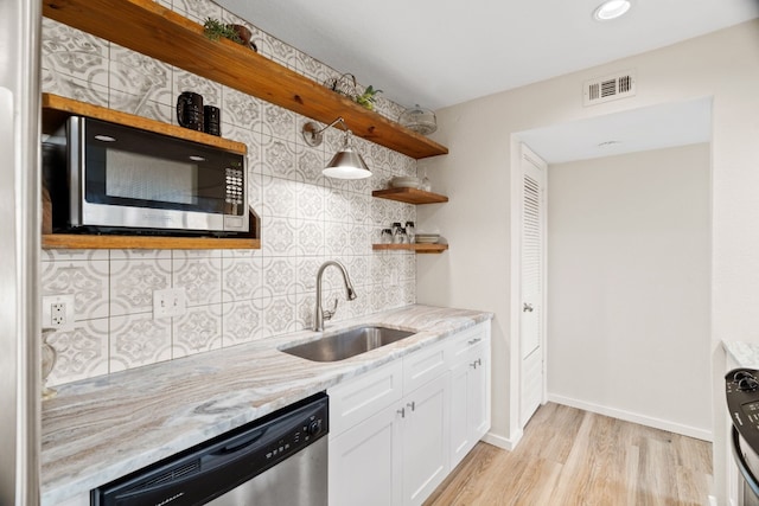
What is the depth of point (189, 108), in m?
1.315
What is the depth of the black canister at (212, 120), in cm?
136.7
